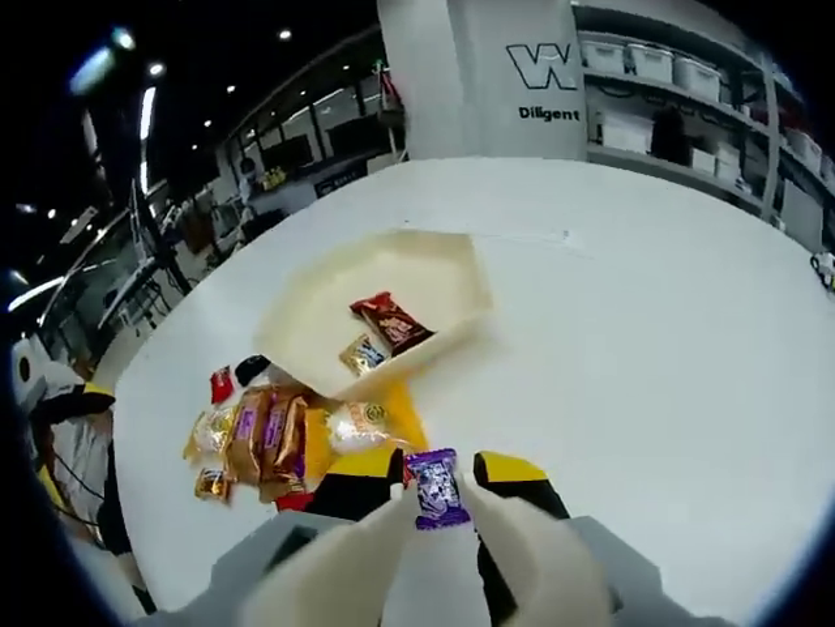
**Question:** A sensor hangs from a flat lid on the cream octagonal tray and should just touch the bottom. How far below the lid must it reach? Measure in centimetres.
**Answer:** 2.7

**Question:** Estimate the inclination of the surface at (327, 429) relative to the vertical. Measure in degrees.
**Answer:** 79

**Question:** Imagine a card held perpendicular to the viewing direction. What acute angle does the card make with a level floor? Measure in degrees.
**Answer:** 51

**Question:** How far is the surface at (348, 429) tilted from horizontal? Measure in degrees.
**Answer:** 12

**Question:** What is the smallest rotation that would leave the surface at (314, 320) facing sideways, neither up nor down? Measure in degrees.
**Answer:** 88

